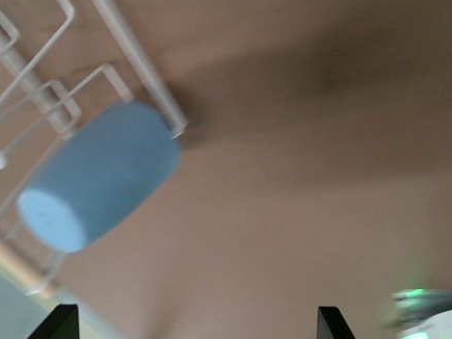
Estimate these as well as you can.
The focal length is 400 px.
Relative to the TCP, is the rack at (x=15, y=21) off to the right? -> no
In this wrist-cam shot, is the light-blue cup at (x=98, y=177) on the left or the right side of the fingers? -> left
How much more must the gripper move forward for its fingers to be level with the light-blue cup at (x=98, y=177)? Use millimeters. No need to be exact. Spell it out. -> one hundred fifteen millimetres
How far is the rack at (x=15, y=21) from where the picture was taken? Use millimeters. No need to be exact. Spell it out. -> three hundred forty-four millimetres
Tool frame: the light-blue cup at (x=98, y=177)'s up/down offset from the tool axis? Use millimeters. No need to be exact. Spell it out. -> up by forty-one millimetres
